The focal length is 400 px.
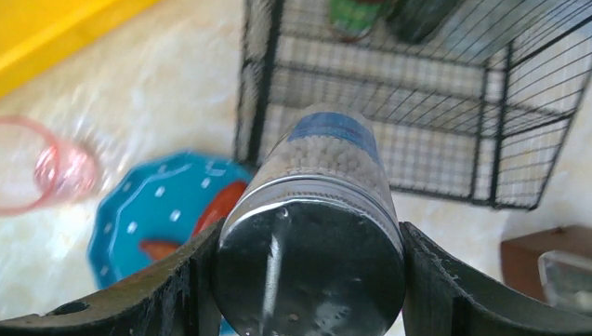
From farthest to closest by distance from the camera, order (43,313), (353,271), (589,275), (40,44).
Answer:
(43,313) → (40,44) → (589,275) → (353,271)

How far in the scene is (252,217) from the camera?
0.370 feet

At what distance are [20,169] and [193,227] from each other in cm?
19.8

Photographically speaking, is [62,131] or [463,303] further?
[62,131]

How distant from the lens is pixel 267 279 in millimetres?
116

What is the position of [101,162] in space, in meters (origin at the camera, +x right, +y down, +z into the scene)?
(-0.210, -0.006, 0.450)

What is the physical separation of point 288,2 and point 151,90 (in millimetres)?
183

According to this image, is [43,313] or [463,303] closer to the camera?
[463,303]

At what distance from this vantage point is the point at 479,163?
441 mm

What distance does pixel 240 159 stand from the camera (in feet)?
1.449

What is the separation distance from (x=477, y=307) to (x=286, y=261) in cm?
5.6

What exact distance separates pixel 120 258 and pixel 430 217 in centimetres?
33.6

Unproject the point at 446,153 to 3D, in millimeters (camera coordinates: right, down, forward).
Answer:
(171, -17, 444)

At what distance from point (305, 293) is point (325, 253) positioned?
0.56 inches

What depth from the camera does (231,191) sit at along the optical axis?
0.414 m

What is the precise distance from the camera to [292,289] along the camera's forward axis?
4.57 inches

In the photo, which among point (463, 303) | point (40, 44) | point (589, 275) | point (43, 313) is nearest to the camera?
point (463, 303)

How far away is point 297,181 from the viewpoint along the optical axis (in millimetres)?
121

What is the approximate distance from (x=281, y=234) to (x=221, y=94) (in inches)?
14.33

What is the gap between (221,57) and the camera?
45.8cm

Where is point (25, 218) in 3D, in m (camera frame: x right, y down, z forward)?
(-0.288, 0.054, 0.446)

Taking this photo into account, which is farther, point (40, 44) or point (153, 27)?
point (153, 27)

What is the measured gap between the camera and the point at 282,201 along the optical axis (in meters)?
0.113
